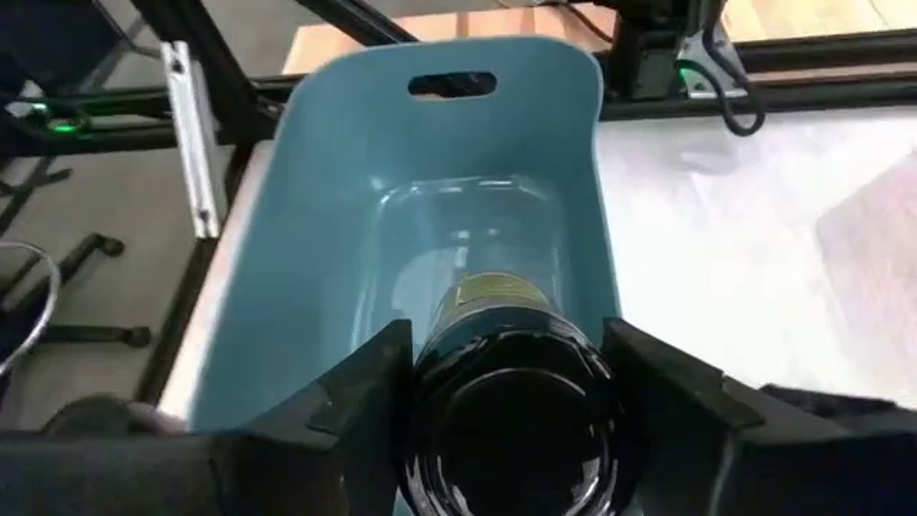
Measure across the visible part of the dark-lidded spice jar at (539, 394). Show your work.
Real size ~ 3.5 cm
Edges: (413, 394), (613, 394)
Size in the image = 613 - 413 = 200 px
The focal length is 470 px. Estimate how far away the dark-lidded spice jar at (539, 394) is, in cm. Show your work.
Depth = focal length * real size / size in the image = 470 * 3.5 / 200 = 8.2 cm
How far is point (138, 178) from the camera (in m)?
1.689
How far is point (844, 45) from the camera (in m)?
0.404
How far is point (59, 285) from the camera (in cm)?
134.3
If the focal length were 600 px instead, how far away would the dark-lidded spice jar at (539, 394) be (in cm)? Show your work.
Depth = focal length * real size / size in the image = 600 * 3.5 / 200 = 10.5 cm
